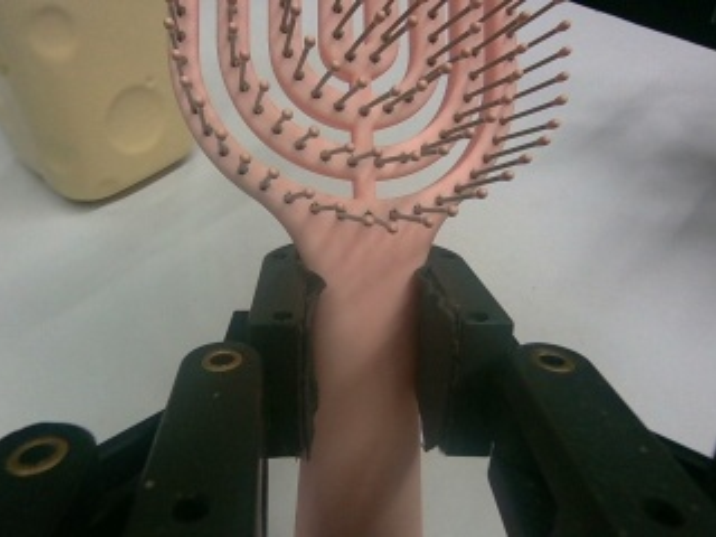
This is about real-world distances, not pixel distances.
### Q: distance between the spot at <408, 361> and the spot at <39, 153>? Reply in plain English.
They're about 8.4 inches apart.

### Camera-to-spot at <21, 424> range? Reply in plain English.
6.5 inches.

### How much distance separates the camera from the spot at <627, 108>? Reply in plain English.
Maybe 14.2 inches.

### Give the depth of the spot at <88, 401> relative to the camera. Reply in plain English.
6.9 inches.

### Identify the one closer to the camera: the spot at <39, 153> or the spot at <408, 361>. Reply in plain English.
The spot at <408, 361> is in front.

